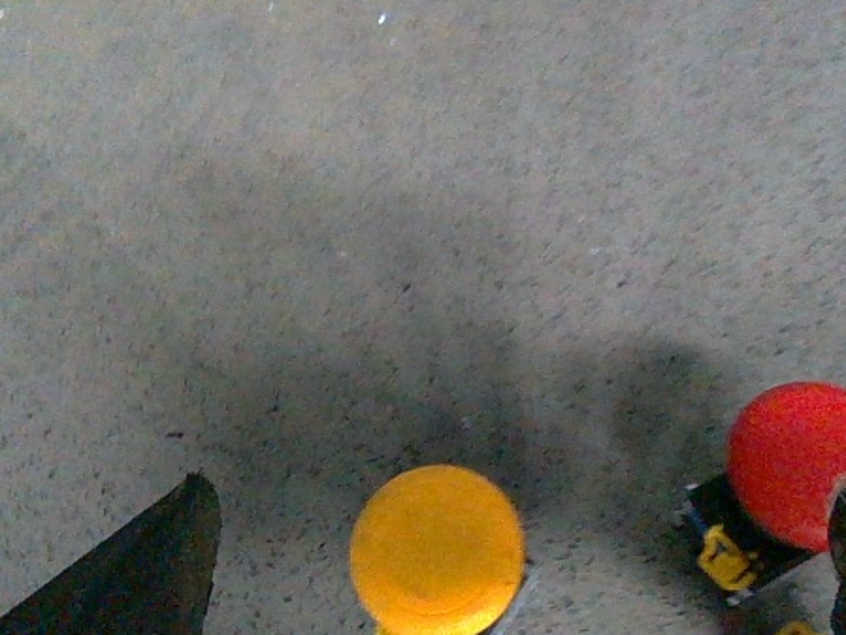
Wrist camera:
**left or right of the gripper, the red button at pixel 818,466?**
Right.

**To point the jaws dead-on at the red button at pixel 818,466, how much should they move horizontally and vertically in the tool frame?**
Right: 7.3 cm and down: 3.6 cm.

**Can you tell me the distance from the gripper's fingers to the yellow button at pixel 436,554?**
~5.5 cm.

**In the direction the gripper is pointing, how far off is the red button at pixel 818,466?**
~5.2 cm.

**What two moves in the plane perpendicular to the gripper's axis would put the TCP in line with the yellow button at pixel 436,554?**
Left: 1.2 cm and down: 4.3 cm.

